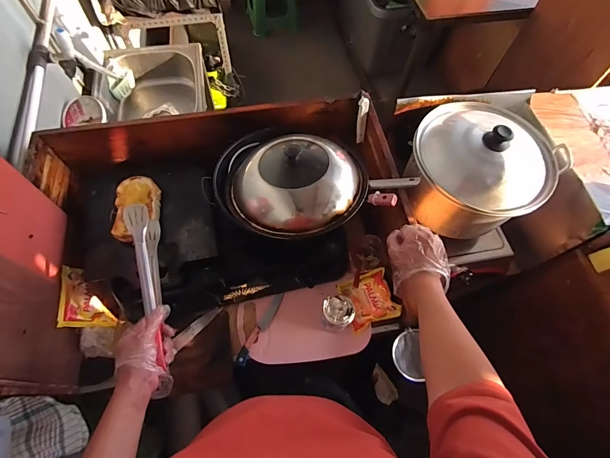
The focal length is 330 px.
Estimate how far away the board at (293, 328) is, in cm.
84.8
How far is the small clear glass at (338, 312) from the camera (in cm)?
81.0
